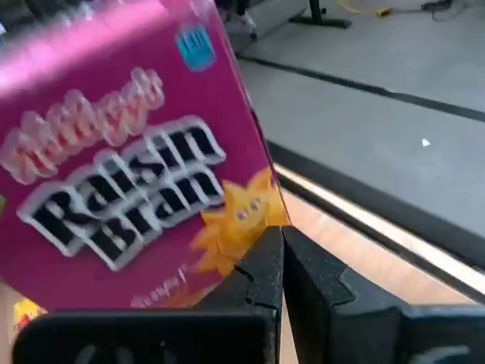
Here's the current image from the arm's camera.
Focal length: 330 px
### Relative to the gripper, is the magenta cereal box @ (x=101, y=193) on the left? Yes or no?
yes

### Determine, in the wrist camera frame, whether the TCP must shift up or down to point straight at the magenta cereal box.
up

